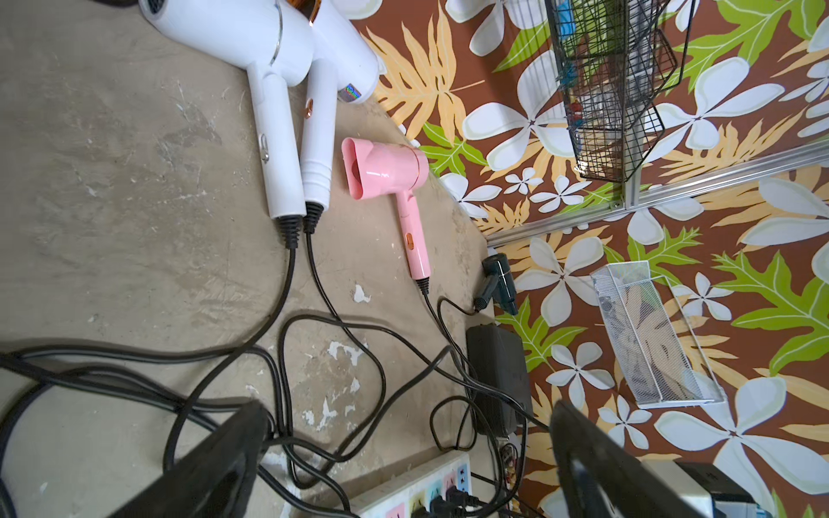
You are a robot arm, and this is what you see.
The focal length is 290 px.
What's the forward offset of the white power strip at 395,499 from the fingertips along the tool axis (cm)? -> The white power strip at 395,499: 9.7 centimetres.
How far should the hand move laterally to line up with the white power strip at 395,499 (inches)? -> Estimate: 0.6 inches left.
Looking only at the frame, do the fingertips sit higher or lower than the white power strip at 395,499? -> The fingertips are higher in the frame.
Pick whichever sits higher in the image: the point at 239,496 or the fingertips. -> In the image, the fingertips appear higher than the point at 239,496.
